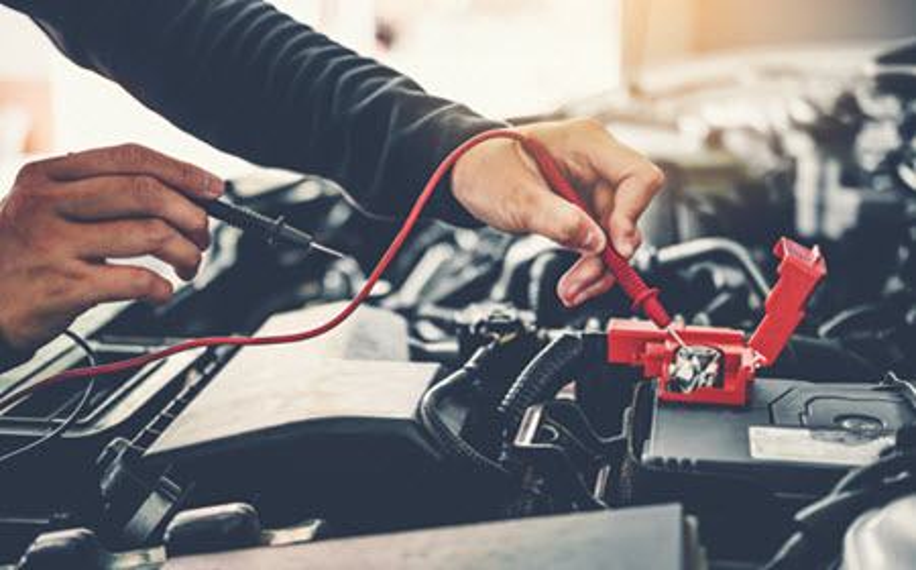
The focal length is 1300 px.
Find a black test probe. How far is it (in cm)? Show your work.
Position in the image: (261, 224)
Edges: (194, 200), (342, 255)
Size in pixels = √((342 - 194)² + (255 - 200)²) = 158 px
Physical size ≈ 8.5 cm
Distance = focal length · physical size / size in pixels = 1300 · 8.5 / 158 = 69.9 cm
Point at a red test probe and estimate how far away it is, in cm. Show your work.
Position in the image: (609, 255)
Edges: (526, 137), (687, 349)
Size in pixels = √((687 - 526)² + (349 - 137)²) = 266 px
Physical size ≈ 14.0 cm
Distance = focal length · physical size / size in pixels = 1300 · 14.0 / 266 = 68.4 cm
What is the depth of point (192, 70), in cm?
84.0
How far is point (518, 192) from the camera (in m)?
0.716
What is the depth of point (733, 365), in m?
0.635
